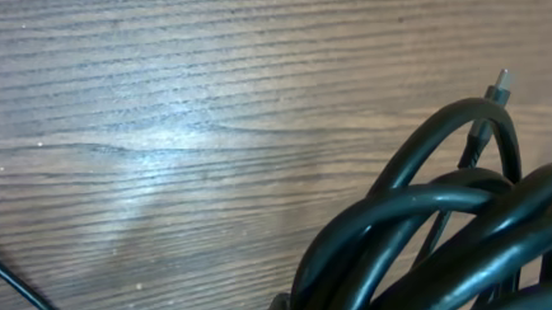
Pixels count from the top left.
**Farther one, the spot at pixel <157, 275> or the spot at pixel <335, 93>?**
The spot at pixel <335, 93>.

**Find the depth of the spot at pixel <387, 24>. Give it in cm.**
About 31.0 cm.

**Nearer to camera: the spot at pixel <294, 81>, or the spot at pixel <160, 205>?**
The spot at pixel <160, 205>.

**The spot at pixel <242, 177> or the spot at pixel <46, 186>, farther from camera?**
The spot at pixel <242, 177>.

